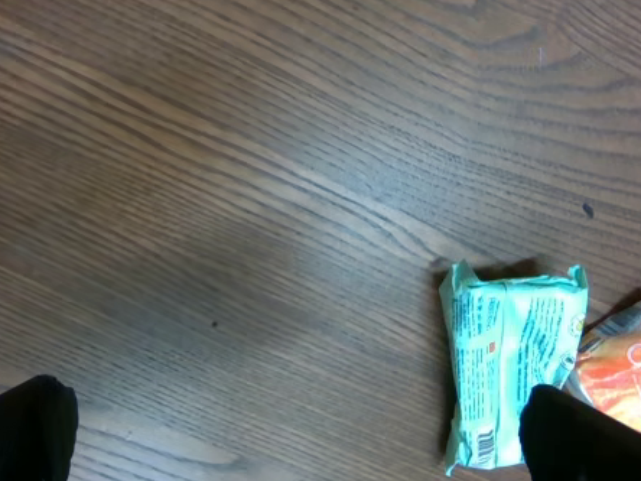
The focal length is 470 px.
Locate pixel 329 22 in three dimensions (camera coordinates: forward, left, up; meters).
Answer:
(0.243, -0.005, 0.113)

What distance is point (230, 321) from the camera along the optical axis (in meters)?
0.25

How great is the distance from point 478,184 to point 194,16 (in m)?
0.17

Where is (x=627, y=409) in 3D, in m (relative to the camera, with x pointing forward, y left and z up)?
(0.259, -0.164, -0.091)

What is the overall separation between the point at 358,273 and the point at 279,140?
0.274 feet

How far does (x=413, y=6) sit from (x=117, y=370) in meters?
0.25

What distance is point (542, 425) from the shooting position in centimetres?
9.1

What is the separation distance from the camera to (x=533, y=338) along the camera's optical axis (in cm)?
24.2

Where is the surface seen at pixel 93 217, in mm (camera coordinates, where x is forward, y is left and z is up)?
(238, 119, 12)

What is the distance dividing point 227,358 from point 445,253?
0.440 feet

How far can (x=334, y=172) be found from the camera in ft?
0.83

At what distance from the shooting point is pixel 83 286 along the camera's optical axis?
0.791 ft

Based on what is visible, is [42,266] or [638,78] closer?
[42,266]

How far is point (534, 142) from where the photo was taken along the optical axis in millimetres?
265

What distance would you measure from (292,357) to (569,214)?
0.18 meters

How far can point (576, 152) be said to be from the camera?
0.27 metres

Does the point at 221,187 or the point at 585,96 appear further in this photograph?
the point at 585,96

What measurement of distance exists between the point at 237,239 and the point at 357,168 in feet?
0.24

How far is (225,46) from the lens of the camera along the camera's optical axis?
237mm

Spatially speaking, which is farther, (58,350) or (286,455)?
(286,455)

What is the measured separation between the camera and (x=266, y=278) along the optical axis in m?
0.25
